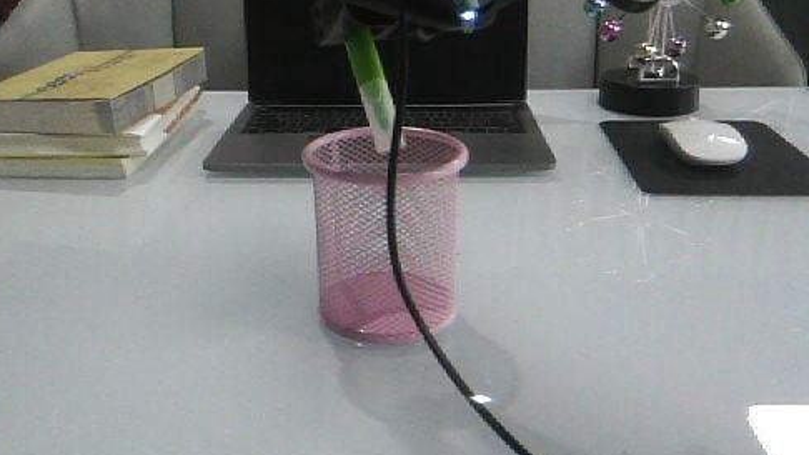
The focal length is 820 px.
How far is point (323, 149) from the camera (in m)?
0.467
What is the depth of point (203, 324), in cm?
47.2
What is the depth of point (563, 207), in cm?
63.0
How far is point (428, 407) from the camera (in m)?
0.399
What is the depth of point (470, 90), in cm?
88.0
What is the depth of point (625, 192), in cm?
65.6
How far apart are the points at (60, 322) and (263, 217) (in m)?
0.183
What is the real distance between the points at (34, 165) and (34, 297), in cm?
23.5
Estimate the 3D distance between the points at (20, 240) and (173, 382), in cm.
23.7
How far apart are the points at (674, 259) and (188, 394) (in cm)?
32.4
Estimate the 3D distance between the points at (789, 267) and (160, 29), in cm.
100.6
